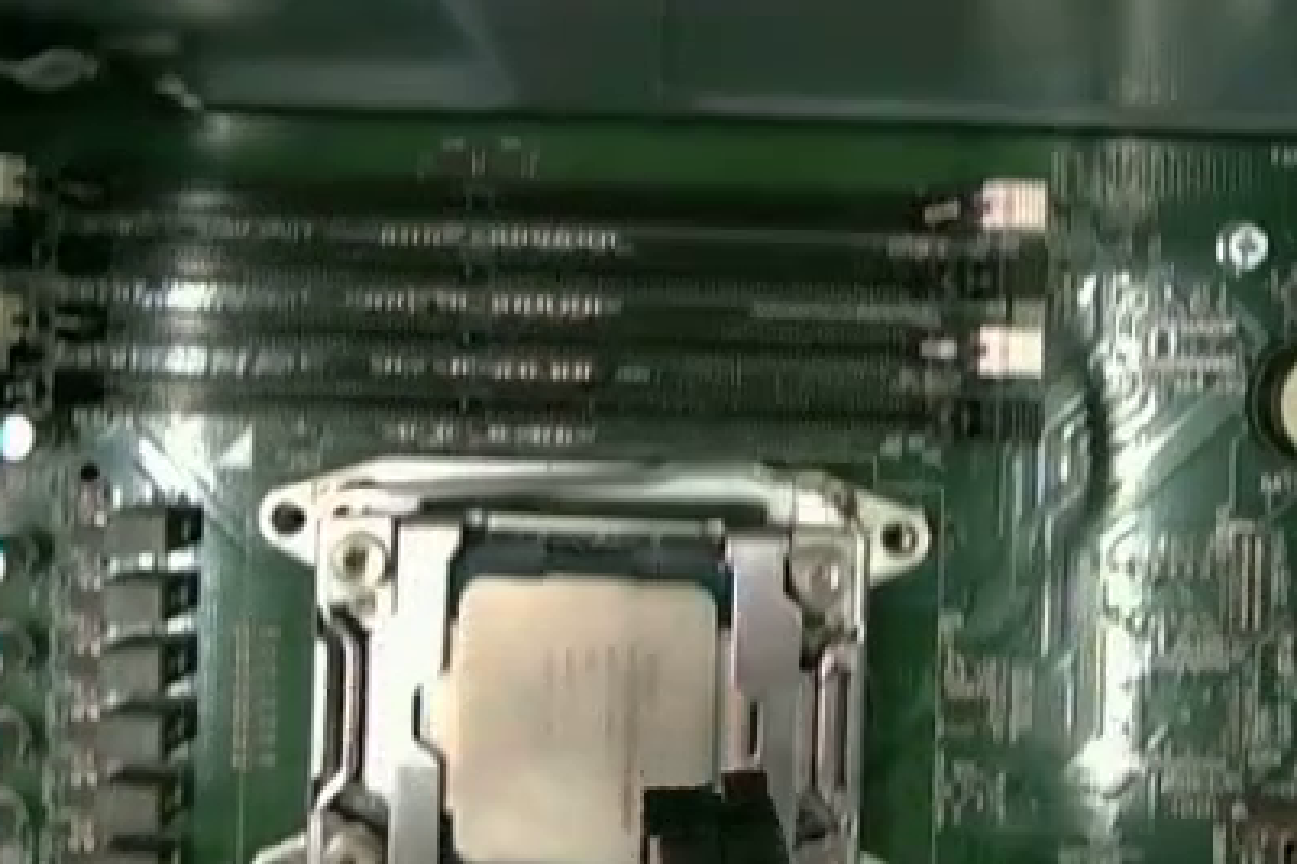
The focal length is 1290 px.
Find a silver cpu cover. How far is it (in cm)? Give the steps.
Position in the image: (554, 635)
Endpoints: (316, 696), (859, 709)
Apparent size = √((859 - 316)² + (709 - 696)²) = 543 px
Physical size ≈ 8.2 cm
Depth = focal length × physical size / apparent size = 1290 × 8.2 / 543 = 19.5 cm
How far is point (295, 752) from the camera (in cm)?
19.7
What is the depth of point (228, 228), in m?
0.199
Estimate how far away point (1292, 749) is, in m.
0.197
